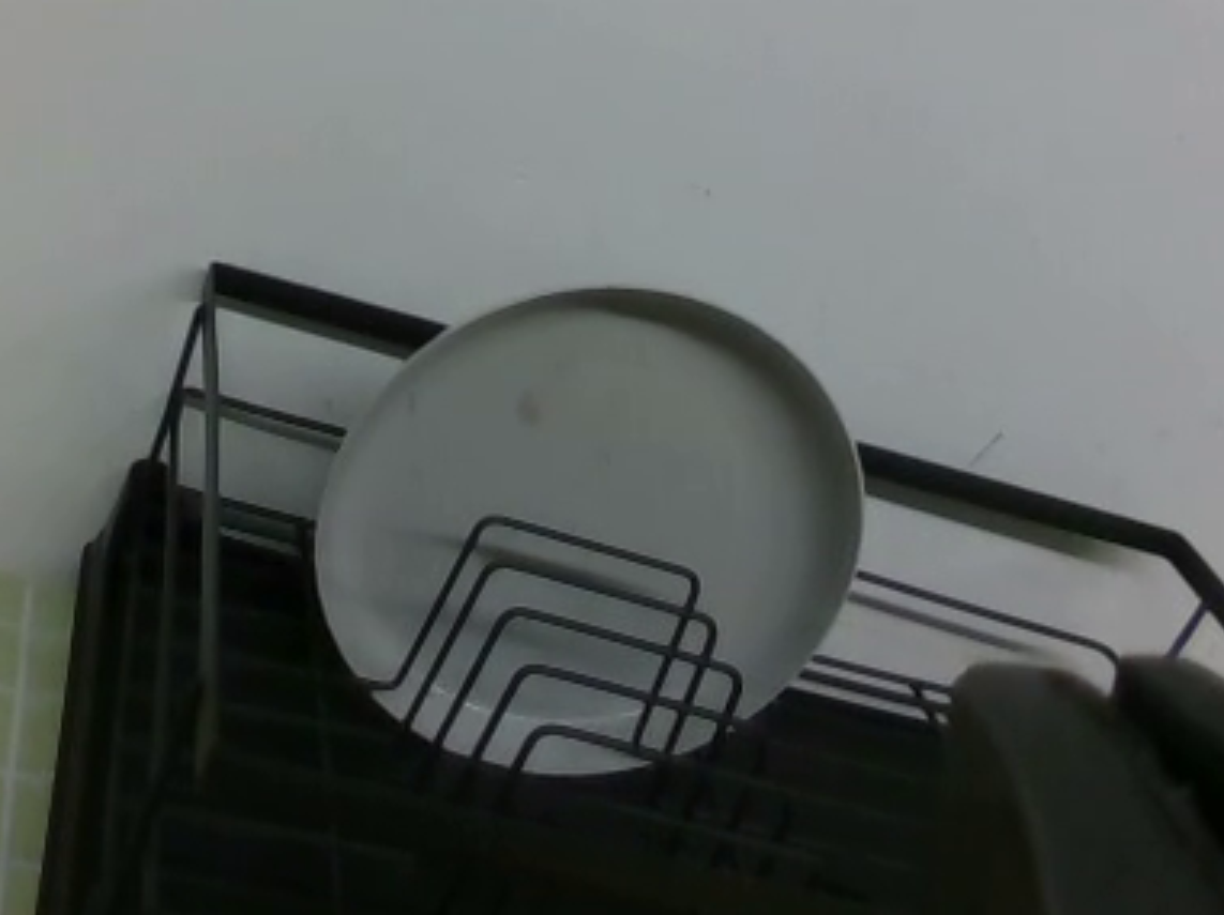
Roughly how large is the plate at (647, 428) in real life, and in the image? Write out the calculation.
Physical size ≈ 19.3 cm
Edge pixels: (324, 602), (857, 457)
Size in the image = √((857 − 324)² + (602 − 457)²) = 552 px
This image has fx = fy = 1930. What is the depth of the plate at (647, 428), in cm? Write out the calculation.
Distance from the camera = focal length × physical size ÷ size in the image = 1930 × 19.3 ÷ 552 = 67.5 cm
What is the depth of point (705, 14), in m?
0.684
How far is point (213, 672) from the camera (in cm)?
48.5
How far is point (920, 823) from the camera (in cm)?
75.1
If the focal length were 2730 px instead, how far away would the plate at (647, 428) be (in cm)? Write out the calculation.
Distance from the camera = focal length × physical size ÷ size in the image = 2730 × 19.3 ÷ 552 = 95.5 cm
